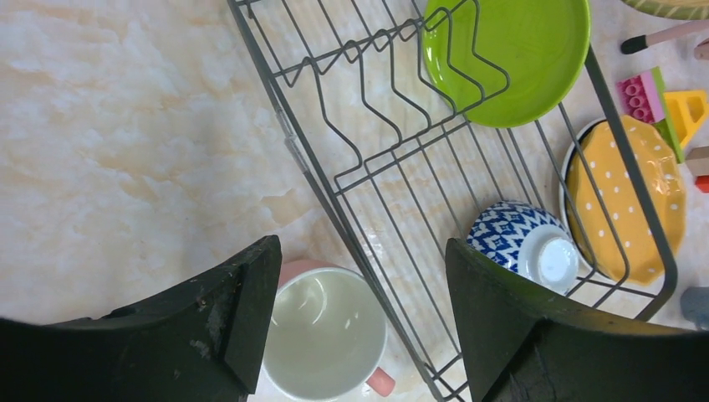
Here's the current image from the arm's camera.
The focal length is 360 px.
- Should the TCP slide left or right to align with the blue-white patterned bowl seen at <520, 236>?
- Right.
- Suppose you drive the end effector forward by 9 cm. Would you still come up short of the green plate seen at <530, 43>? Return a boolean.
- True
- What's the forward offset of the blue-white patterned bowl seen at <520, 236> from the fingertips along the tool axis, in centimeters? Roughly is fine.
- About 10 cm.
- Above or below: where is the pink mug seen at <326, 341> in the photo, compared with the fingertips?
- Below.
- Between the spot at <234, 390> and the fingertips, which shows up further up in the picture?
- The fingertips.
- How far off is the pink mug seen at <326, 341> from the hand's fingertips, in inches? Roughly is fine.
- About 6 in.
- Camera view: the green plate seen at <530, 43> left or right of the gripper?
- Right.
